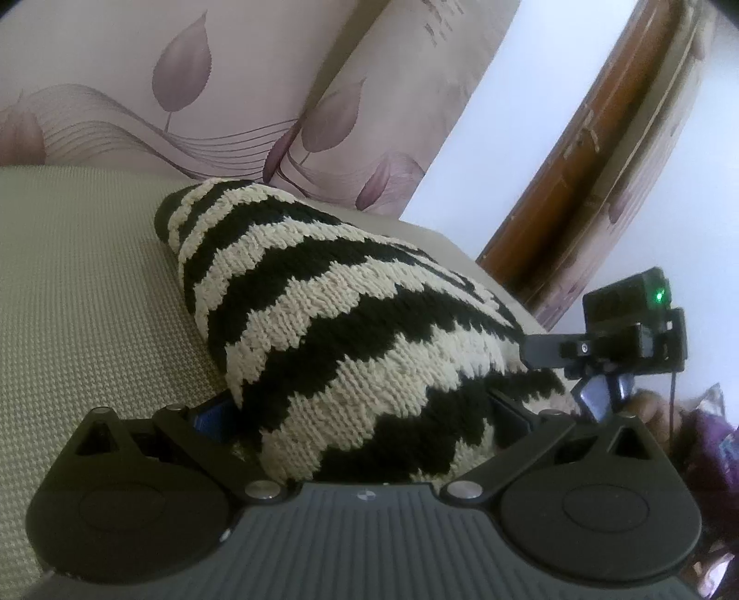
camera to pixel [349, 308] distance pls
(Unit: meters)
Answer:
~0.112 m.
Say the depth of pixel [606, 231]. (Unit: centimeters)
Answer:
~103.9 cm.
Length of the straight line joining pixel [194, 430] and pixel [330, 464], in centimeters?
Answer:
~3.9 cm.
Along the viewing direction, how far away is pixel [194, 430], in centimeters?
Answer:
~7.9 cm.
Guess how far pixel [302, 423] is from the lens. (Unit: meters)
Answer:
~0.097 m.
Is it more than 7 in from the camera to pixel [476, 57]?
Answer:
Yes.
